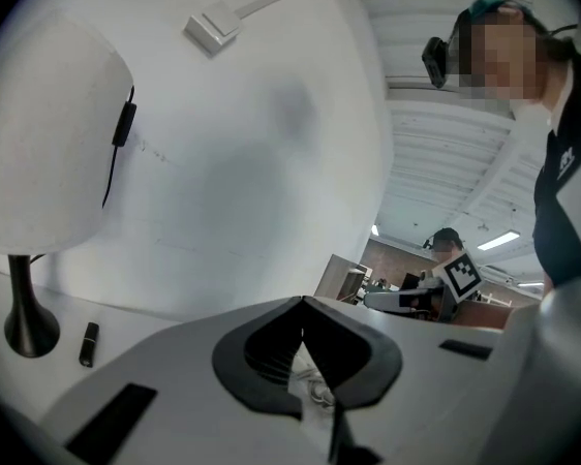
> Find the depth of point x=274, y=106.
around 33.9 centimetres
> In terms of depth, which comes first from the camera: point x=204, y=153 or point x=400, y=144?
point x=204, y=153
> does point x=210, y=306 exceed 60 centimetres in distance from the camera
nope
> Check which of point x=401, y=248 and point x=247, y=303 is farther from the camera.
point x=401, y=248
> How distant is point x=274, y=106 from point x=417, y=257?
around 597.1 centimetres
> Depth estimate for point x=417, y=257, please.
around 431.1 centimetres
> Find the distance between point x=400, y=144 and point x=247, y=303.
around 222.1 centimetres
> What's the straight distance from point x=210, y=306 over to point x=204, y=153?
around 38.9 centimetres
